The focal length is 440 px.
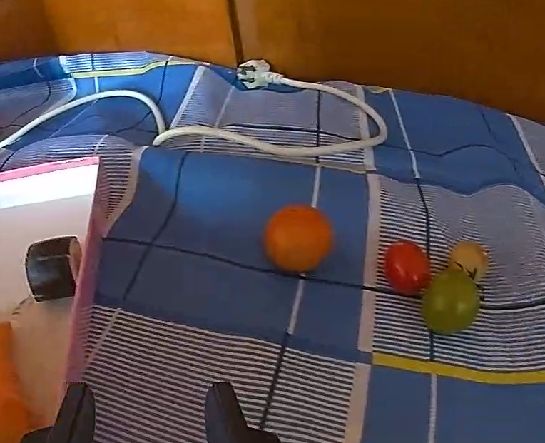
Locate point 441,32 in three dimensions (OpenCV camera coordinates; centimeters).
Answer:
(18.4, -19.3, 40.0)

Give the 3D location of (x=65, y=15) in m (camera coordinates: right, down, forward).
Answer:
(-0.221, -0.250, 0.431)

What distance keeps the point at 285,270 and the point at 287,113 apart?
18.0cm

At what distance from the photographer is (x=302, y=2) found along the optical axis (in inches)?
16.02

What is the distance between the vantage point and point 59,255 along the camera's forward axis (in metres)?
0.209

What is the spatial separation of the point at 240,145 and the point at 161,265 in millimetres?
113

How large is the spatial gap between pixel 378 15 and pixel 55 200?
351mm

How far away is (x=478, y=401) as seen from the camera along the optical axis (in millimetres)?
187

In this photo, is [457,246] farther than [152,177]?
No

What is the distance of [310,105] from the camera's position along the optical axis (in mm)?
389

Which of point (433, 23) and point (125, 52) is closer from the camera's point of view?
point (433, 23)

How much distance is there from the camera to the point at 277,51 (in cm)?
44.5

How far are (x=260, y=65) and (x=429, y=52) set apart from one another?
0.591ft

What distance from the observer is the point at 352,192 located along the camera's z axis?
292 millimetres

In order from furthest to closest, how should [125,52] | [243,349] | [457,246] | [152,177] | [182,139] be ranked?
[125,52] > [182,139] > [152,177] > [457,246] > [243,349]

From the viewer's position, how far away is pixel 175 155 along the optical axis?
1.013ft

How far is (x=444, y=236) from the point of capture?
26.9 cm

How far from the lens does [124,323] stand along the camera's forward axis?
0.217 m

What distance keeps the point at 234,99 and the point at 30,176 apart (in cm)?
21.1

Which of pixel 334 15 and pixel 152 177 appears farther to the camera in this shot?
pixel 334 15

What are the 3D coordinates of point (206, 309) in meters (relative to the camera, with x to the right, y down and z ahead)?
(-0.035, 0.046, 0.228)

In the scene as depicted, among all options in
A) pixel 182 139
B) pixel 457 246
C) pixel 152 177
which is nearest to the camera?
pixel 457 246

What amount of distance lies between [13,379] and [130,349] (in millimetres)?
61
